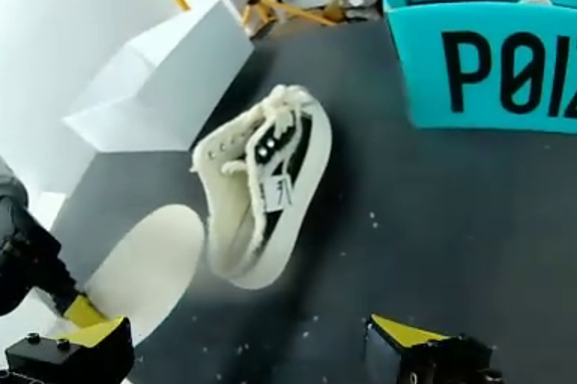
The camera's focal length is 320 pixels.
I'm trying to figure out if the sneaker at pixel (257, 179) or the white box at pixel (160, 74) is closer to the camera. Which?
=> Looks like the sneaker.
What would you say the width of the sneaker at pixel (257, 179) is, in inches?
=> 5.4 in
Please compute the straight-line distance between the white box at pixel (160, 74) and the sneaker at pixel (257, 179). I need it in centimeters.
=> Straight line: 29.9 cm.
